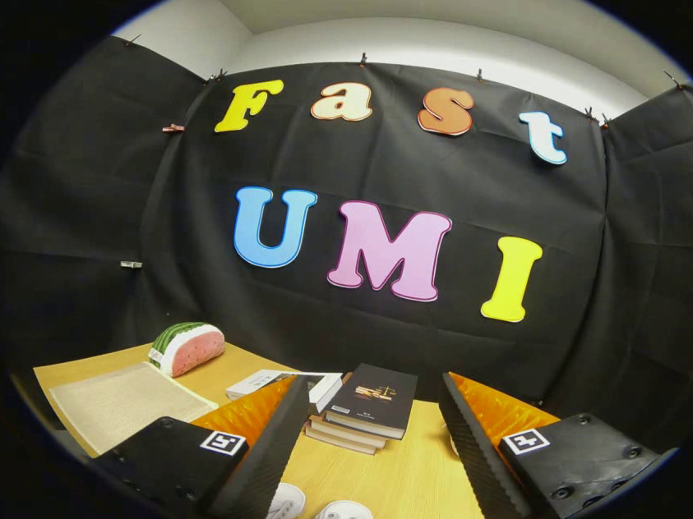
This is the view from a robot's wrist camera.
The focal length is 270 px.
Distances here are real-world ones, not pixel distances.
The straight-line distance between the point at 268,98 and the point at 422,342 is 48.9in.
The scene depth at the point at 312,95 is 34.4in.
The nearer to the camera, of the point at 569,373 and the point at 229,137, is the point at 569,373.
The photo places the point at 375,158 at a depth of 32.4in.
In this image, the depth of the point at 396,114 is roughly 31.8in.
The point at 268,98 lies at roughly 36.1in from the camera.
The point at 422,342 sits 31.2in from the camera.
